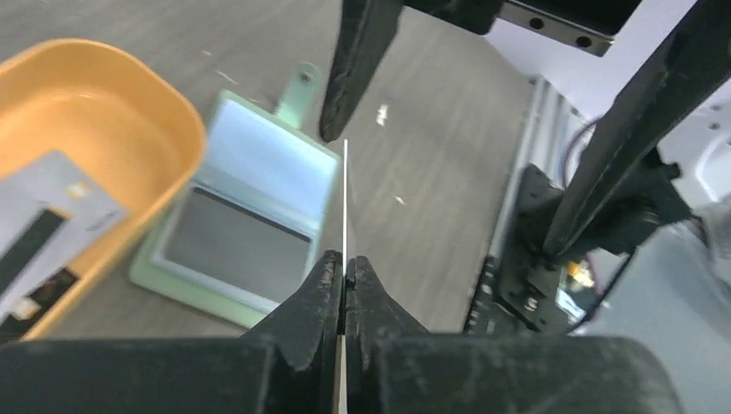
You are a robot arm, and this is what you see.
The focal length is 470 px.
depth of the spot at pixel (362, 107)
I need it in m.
Around 0.433 m.

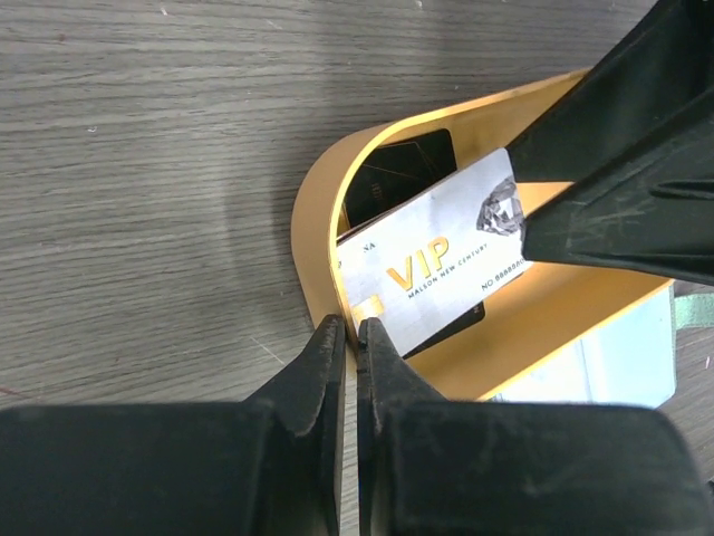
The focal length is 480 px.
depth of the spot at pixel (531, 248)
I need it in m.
Around 0.136 m.

